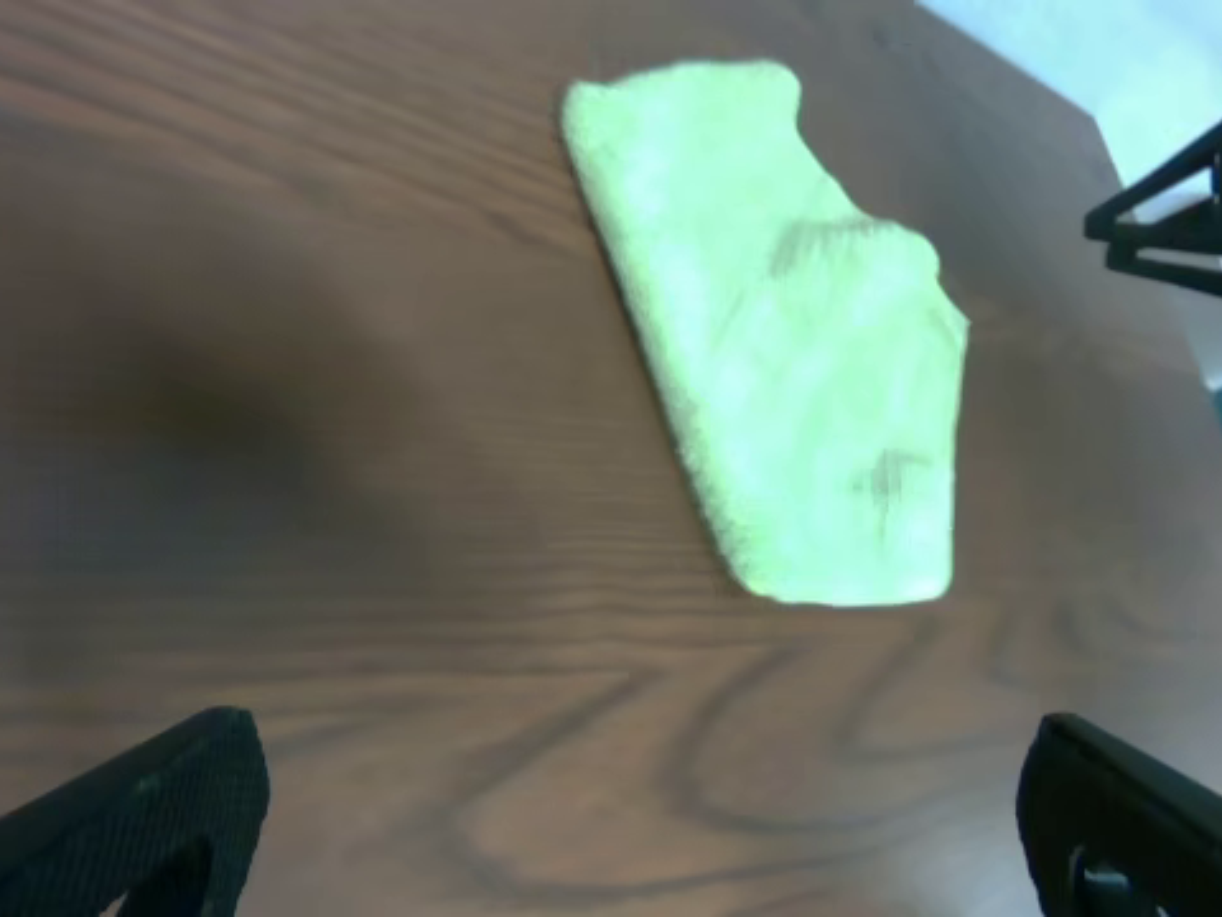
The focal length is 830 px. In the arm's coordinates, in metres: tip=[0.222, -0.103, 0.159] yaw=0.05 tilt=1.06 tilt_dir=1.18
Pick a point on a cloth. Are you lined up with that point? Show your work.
Cloth: pixel (800, 327)
Where the gripper would land, going straight down: (241, 806)
Error right in the image: about 0.234 m
Error up in the image: about 0.249 m
Image right, in the arm's axes = (cos(yaw), sin(yaw)) = (cos(0.05), sin(0.05)) = (0.999, 0.050)
Image up, in the arm's axes = (-sin(yaw), cos(yaw)) = (-0.050, 0.999)
Move = error right * image right + error up * image up = 0.234 * (0.999, 0.050) + 0.249 * (-0.050, 0.999) = (0.221, 0.260) m
New position = tip + move = (0.222, -0.103) + (0.221, 0.260) = (0.443, 0.157) m
Distance to move = sqrt(0.221^2 + 0.260^2) = 0.341 m
Lined up (within 0.02 m)? 0.341 >= 0.02, so no
